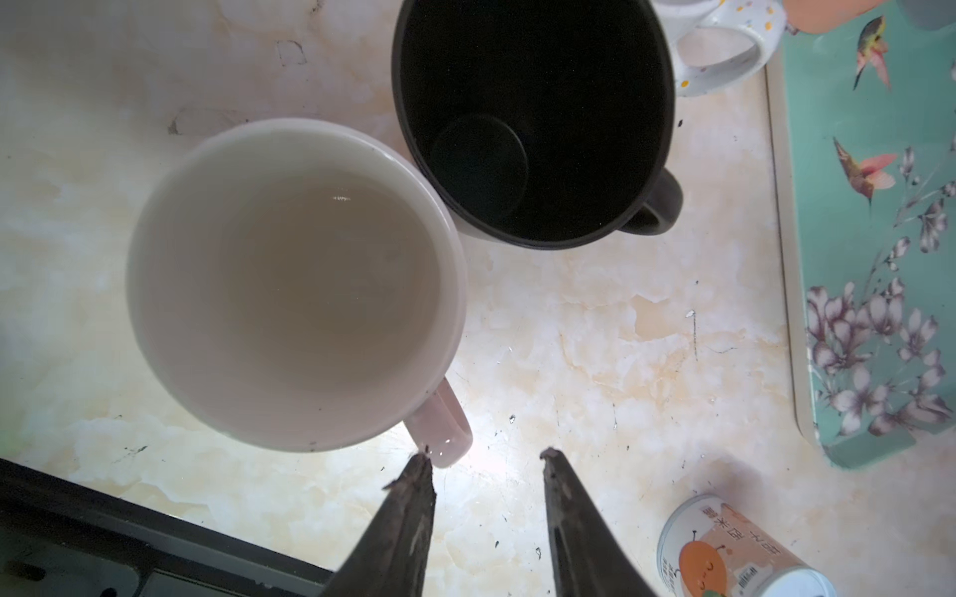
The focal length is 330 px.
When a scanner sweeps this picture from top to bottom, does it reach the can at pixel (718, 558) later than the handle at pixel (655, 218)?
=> yes
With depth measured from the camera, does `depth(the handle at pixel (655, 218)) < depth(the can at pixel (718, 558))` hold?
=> yes
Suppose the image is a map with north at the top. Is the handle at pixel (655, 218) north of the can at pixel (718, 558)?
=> yes
